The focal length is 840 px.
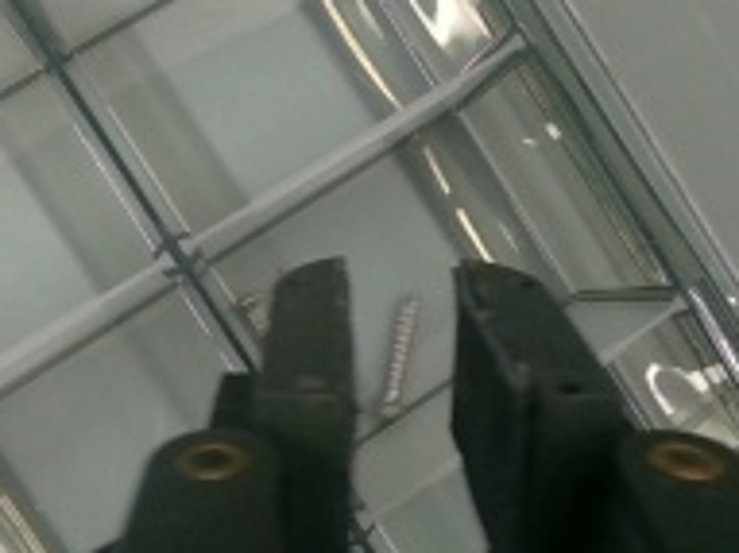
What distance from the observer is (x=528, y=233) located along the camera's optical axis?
0.172 meters

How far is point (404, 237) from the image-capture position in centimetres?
16.8

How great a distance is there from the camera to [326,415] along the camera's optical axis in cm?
7.5

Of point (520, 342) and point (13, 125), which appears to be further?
point (13, 125)

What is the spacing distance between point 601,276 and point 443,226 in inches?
1.35

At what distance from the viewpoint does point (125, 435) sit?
0.516 feet

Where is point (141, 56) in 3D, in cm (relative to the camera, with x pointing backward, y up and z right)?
(-16.1, 4.3, -4.4)

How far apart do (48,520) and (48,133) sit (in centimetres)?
7.3

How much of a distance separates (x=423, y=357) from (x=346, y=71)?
5.9cm

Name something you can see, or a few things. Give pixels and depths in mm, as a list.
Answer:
- small silver screw (400,349): 167 mm

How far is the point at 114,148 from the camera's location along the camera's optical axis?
15.6 cm

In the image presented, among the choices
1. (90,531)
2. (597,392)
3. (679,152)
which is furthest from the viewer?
(679,152)

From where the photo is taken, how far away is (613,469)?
7.2 cm

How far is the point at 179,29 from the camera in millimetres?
163

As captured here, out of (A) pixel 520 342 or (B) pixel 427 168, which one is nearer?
(A) pixel 520 342

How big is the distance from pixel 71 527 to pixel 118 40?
9.3cm

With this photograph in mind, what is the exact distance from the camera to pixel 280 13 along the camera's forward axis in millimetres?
166

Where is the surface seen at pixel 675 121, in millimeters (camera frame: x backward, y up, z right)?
(-176, 32, 63)
